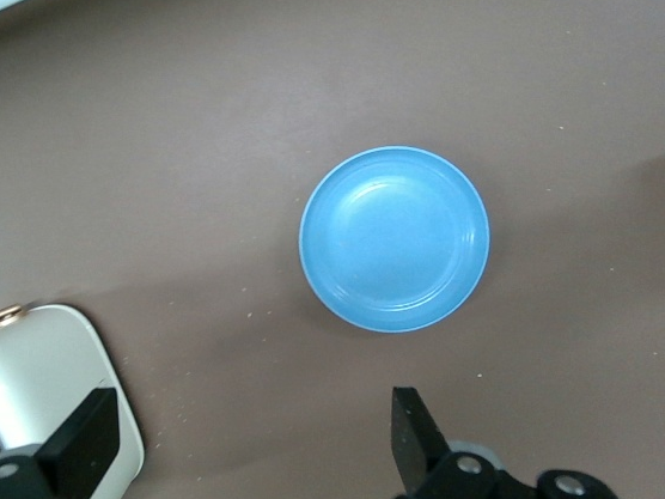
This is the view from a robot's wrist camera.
The lateral move that lines the hand up with the blue plate at pixel (395,237) is 12.8 centimeters to the right.
The blue plate at pixel (395,237) appears at a camera distance of 50.2 centimeters.
To bring the jaws onto the blue plate at pixel (395,237) vertically in the wrist view, the gripper should travel 1.6 centimeters up.
